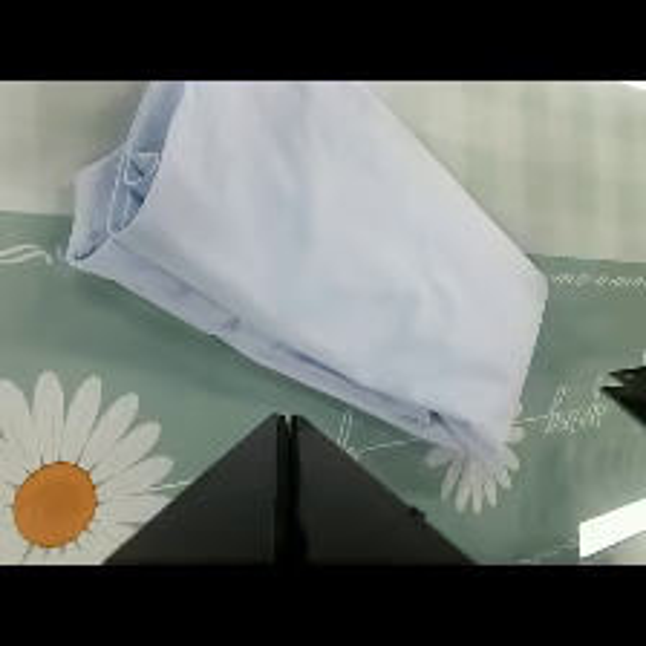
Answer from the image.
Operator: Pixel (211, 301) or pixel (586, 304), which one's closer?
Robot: pixel (211, 301)
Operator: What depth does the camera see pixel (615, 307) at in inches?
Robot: 25.2
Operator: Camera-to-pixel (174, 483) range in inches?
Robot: 13.6
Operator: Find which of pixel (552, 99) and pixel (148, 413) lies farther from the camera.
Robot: pixel (552, 99)
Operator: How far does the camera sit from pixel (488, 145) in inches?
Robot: 20.7
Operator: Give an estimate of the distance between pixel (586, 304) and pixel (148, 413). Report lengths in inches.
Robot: 16.9
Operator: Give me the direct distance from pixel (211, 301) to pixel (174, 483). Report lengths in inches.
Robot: 3.7
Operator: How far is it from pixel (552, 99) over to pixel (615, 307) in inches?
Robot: 7.8
